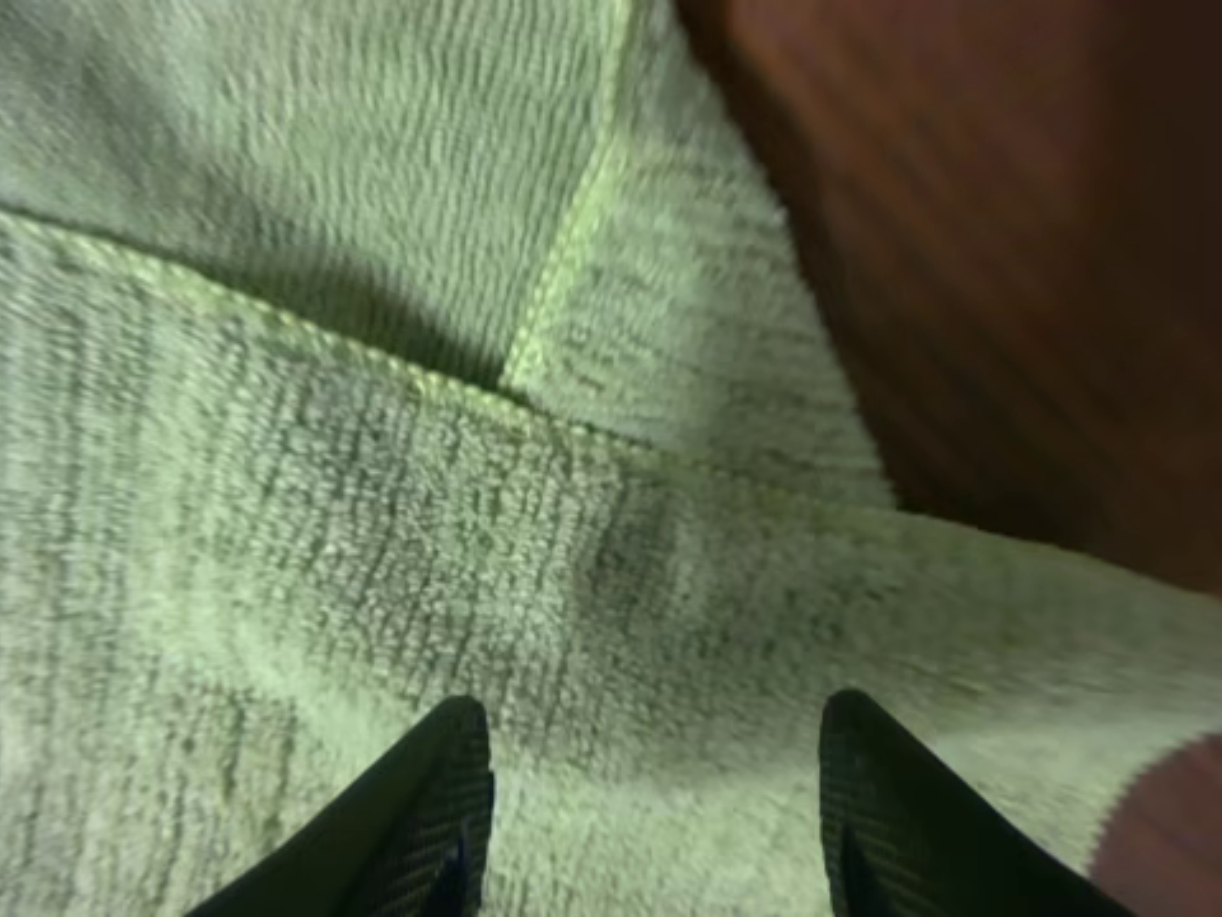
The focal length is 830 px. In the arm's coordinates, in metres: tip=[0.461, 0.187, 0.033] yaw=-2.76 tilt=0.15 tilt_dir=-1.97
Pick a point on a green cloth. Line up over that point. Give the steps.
Green cloth: pixel (350, 429)
Where the gripper would land: (620, 612)
Gap right in the picture ≈ -0.037 m
Gap up in the picture ≈ 0.030 m
Picture right, in the arm's axes = (cos(yaw), sin(yaw)) = (cos(-2.76), sin(-2.76)) = (-0.928, -0.372)
Picture up, in the arm's axes = (-sin(yaw), cos(yaw)) = (0.372, -0.928)
Move = gap right · picture right + gap up · picture up = -0.037 · (-0.928, -0.372) + 0.030 · (0.372, -0.928) = (0.045, -0.014) m
New position = tip + move = (0.461, 0.187) + (0.045, -0.014) = (0.506, 0.173) m
Distance to move = √(0.045² + (-0.014)²) = 0.047 m
Already lined up (within 0.02 m)? 0.047 ≥ 0.02, so no
